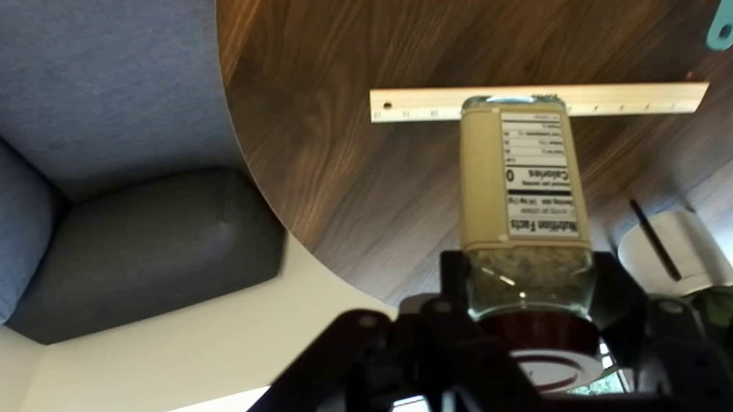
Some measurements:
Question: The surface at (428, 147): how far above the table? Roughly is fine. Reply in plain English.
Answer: Its height is 0 centimeters.

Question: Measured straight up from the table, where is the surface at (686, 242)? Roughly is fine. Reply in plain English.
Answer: It's 7 centimeters up.

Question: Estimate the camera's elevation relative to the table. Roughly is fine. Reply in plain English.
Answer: The camera is at 38 centimeters.

